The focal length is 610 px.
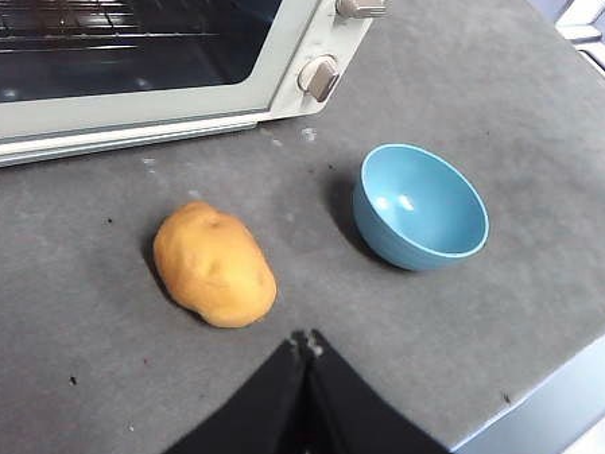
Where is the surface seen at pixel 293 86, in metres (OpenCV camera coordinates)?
(-0.008, -0.119, 0.518)

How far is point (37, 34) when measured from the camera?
1.156 ft

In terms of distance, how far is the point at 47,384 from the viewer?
1.166 feet

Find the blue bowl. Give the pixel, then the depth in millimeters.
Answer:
(419, 206), 562 millimeters

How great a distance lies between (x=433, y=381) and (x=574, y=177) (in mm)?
397

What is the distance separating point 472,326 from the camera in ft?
1.703

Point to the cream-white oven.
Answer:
[107, 19]

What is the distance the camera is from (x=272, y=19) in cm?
44.1

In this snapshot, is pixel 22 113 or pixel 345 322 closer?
pixel 22 113

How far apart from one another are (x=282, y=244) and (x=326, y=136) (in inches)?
6.13

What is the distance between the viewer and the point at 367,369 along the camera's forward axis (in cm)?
44.9

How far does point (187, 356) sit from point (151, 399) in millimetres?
38

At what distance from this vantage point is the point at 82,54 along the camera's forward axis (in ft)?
1.254

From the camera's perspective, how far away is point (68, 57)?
1.239ft

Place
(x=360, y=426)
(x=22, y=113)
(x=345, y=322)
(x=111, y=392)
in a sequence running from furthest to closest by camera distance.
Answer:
(x=345, y=322)
(x=22, y=113)
(x=111, y=392)
(x=360, y=426)

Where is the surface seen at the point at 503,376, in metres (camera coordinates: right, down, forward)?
(0.163, 0.122, 0.498)

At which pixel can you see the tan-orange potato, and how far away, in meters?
(216, 263), 0.395 meters

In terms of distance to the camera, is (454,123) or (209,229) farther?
(454,123)

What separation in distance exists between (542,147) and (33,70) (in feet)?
1.952

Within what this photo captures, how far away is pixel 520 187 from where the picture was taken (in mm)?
680
